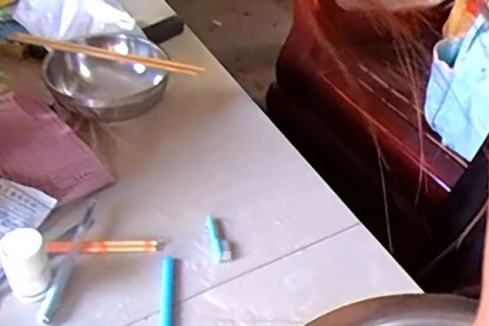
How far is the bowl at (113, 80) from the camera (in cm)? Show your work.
Endpoints: (42, 73), (169, 74)
Physical size ≈ 16.0 cm
Apparent size = √((169 - 42)² + (74 - 73)²) = 127 px
Focal length ≈ 530 px
Depth = focal length · physical size / apparent size = 530 · 16.0 / 127 = 66.8 cm
